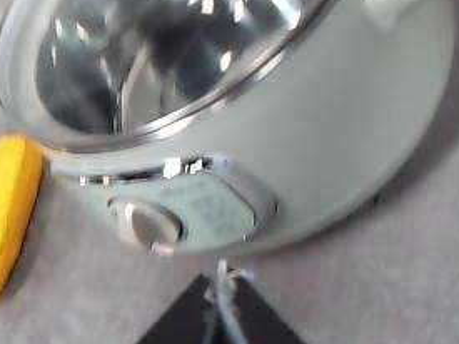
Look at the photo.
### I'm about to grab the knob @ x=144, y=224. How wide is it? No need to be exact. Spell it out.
thirty-eight millimetres

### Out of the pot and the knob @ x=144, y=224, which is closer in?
the knob

